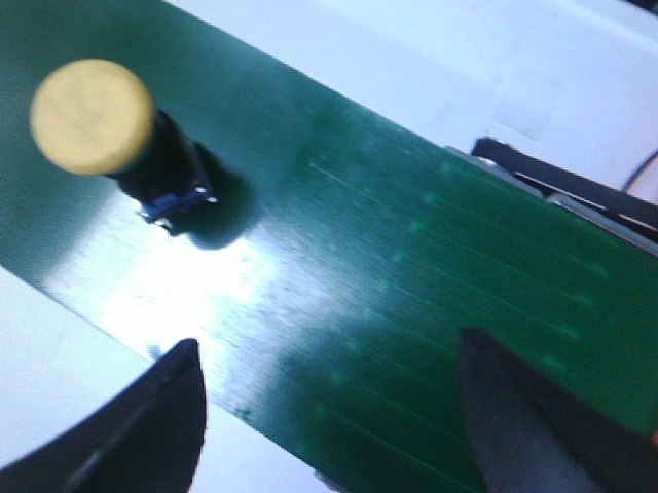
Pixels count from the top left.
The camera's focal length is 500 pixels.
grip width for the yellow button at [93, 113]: 3.6 cm
